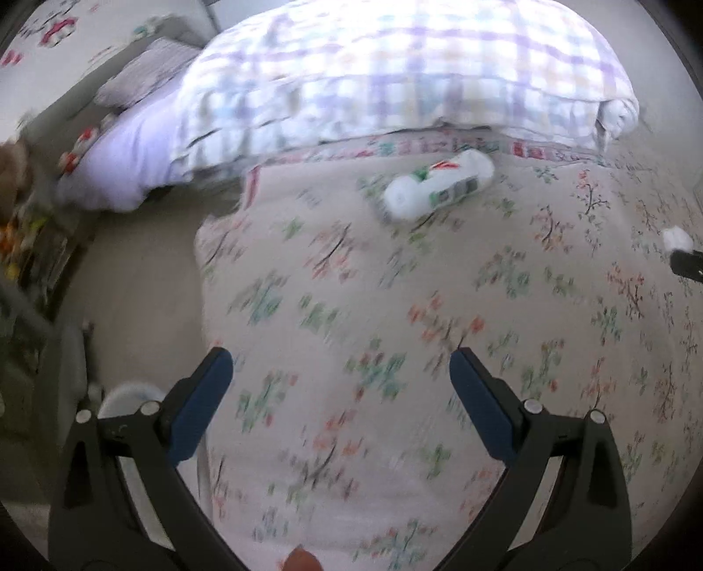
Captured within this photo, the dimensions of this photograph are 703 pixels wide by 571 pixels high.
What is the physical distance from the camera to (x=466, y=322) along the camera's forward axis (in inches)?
6.72

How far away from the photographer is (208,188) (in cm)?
79.5

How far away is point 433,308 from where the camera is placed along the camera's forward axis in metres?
0.181

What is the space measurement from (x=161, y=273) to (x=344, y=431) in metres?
0.804

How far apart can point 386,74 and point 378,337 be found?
24.8 centimetres

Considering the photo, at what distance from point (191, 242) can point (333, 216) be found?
0.685 metres

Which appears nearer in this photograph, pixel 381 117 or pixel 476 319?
pixel 476 319

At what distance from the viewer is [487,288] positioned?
7.03 inches

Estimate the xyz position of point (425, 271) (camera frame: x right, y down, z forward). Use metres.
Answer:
(0.063, -0.004, 0.195)

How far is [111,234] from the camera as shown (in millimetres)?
950

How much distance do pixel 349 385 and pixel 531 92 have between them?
31.5 centimetres

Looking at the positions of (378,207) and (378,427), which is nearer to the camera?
(378,427)

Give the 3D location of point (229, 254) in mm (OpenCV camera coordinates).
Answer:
(-106, -21, 243)

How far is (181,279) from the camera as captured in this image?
681mm

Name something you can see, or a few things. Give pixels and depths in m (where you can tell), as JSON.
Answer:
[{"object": "white plastic bottle", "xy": [440, 185], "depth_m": 0.194}, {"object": "bedspread", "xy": [396, 308], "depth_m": 0.187}, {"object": "white trash bin", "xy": [128, 395], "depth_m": 0.208}, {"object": "lilac pillow", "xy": [119, 167]}]

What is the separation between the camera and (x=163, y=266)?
0.727m

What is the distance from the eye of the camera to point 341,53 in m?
0.228

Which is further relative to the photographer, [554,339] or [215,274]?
[215,274]
